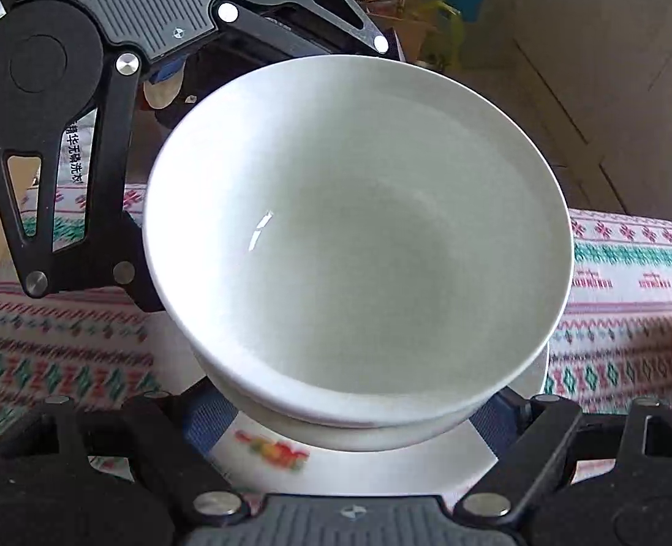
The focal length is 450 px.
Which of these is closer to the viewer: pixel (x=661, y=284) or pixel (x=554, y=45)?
pixel (x=661, y=284)
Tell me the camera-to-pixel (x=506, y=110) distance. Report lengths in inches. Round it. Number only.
53
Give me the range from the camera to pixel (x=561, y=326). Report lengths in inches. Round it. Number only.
10
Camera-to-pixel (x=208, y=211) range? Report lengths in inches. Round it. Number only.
5
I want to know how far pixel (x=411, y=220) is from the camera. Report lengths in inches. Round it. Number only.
5
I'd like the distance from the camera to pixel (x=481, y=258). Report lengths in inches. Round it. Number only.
5
